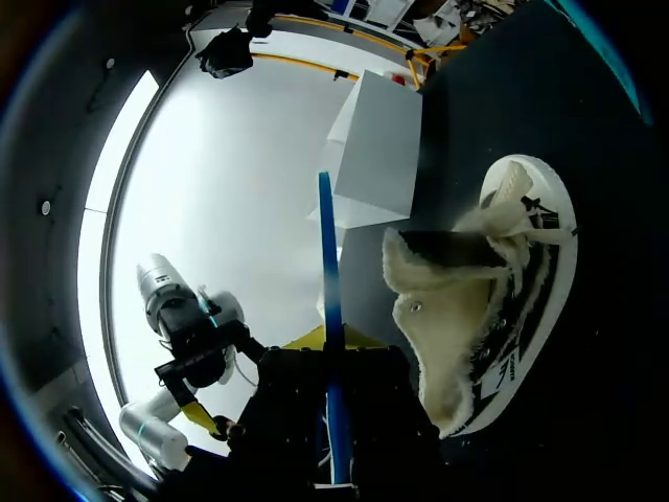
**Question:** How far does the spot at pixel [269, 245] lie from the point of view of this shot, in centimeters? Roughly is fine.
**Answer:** 152 cm

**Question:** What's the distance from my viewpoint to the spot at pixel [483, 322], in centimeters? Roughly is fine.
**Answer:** 9 cm

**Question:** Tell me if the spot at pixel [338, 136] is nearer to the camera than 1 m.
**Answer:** yes

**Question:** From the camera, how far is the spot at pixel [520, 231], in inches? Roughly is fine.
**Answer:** 4 in

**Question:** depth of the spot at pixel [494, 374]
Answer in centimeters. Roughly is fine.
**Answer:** 10 cm

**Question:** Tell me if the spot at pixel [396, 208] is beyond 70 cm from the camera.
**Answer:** no

